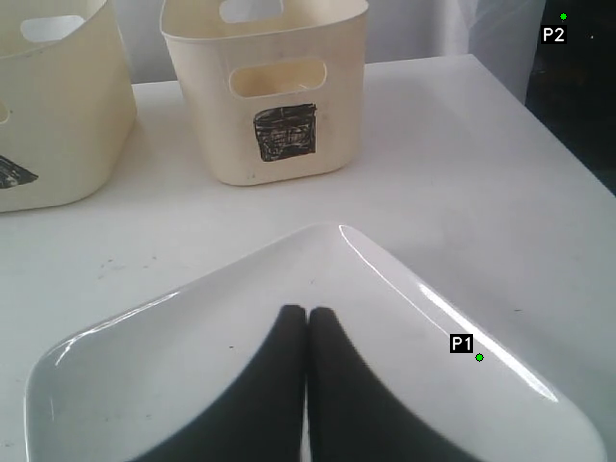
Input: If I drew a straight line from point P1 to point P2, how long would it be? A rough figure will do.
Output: 905 millimetres
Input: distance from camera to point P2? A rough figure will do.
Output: 947 millimetres
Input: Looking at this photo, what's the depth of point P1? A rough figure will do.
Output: 292 millimetres
